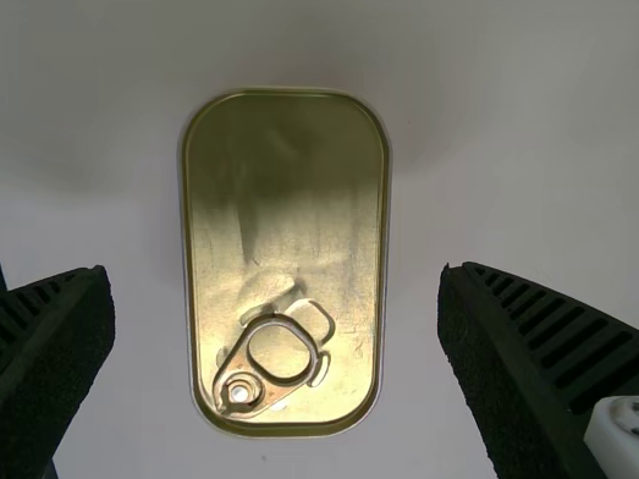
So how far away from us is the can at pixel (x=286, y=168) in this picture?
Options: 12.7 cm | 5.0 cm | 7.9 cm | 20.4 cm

12.7 cm

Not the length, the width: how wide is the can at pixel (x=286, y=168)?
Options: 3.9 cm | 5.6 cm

5.6 cm

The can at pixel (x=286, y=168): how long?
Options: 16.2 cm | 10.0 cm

10.0 cm

